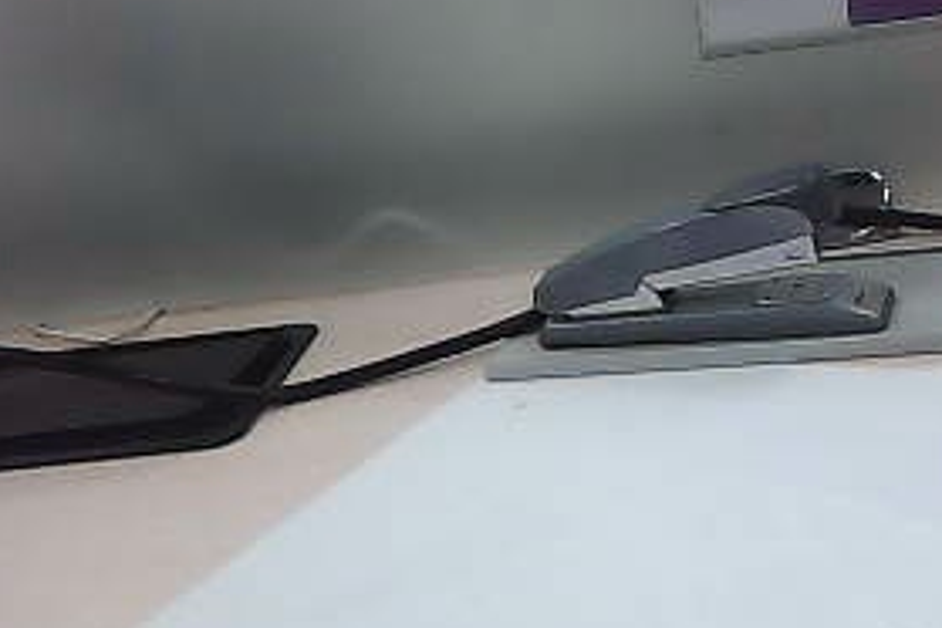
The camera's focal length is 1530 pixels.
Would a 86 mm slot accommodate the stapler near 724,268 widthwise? yes
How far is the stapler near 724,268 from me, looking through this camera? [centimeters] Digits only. 56.8
